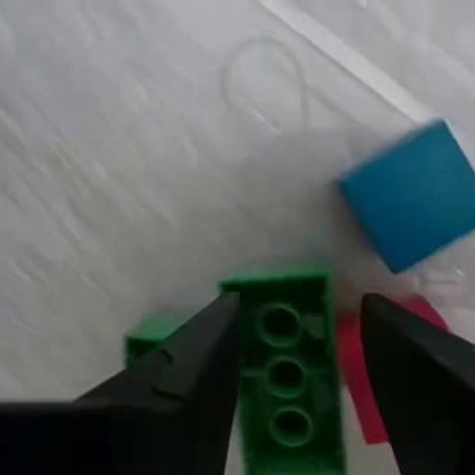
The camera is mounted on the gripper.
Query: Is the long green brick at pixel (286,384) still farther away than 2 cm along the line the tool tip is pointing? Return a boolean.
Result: false
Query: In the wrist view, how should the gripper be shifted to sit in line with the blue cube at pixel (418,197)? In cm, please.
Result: right: 2.9 cm, up: 2.8 cm
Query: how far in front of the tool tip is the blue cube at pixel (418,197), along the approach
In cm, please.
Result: around 1.0 cm
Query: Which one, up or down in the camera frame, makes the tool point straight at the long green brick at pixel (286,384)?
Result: down
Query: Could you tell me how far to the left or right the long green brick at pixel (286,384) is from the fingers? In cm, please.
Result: left: 0.3 cm
